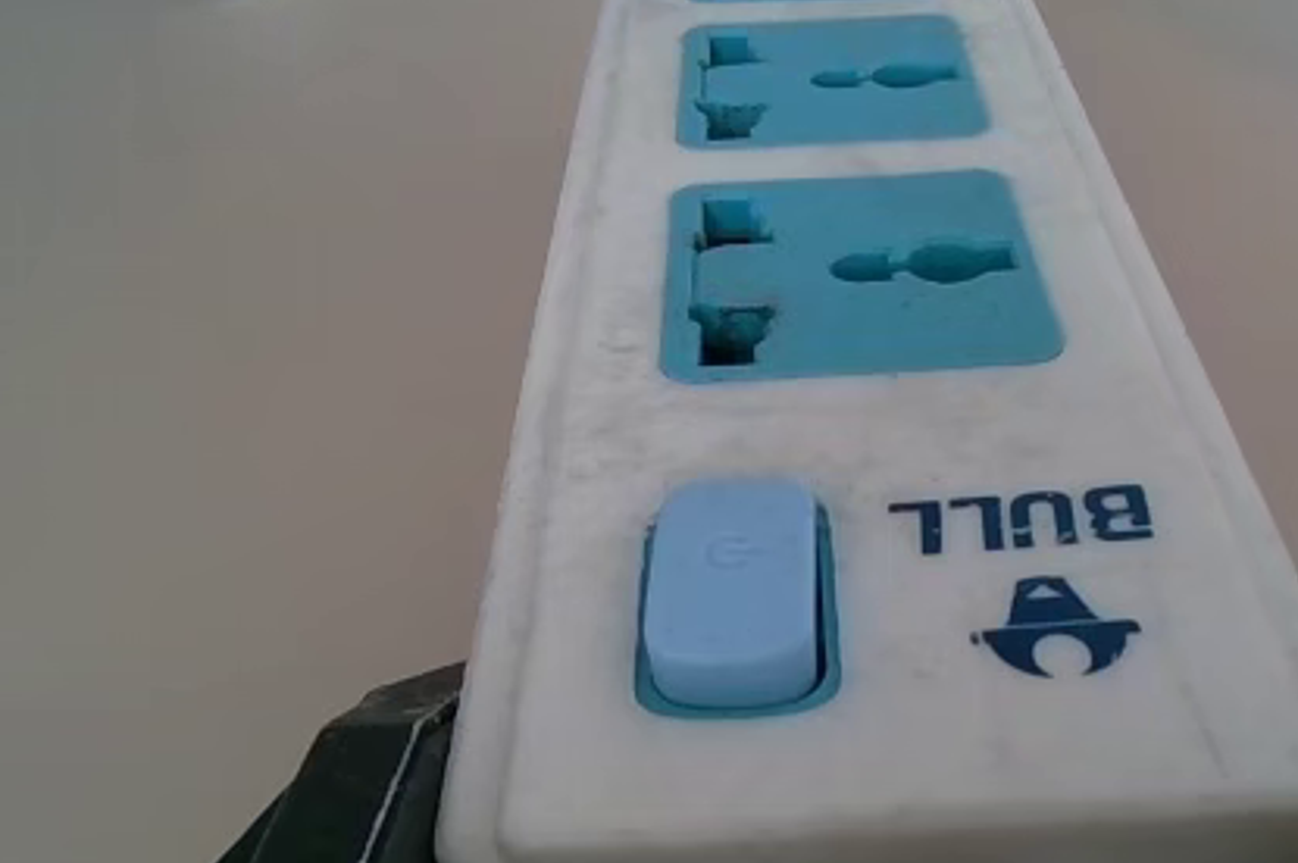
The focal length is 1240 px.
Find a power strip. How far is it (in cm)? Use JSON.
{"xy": [911, 705], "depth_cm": 7.2}
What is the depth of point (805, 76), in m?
0.129
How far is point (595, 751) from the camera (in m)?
0.070
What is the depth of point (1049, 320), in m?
0.097
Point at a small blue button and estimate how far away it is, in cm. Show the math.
Position in the image: (730, 586)
Edges: (645, 594), (817, 594)
Apparent span = 817 − 645 = 172 px
Real span ≈ 1.0 cm
Depth = focal length × real span / apparent span = 1240 × 1.0 / 172 = 7.2 cm
